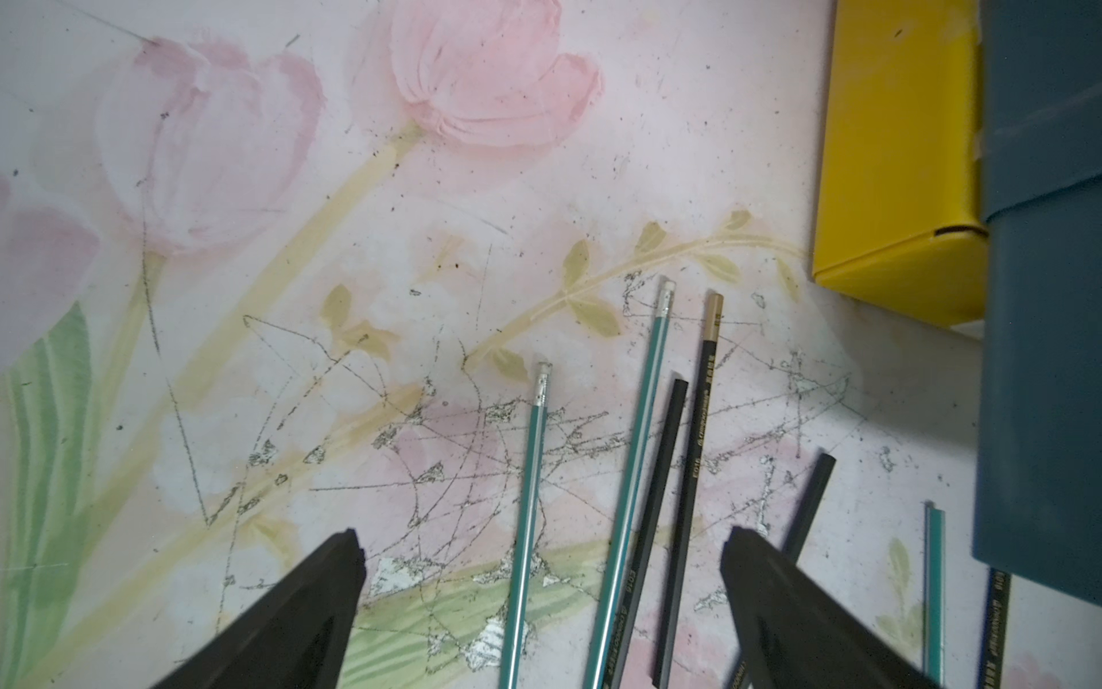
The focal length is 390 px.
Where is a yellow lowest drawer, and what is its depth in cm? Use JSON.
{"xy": [901, 237], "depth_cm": 17.3}
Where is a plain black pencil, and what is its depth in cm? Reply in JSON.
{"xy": [824, 465], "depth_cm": 20.6}
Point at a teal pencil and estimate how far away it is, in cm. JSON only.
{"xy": [637, 451], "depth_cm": 18.7}
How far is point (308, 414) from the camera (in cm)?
16.6
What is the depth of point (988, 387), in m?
0.138
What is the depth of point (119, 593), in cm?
14.5
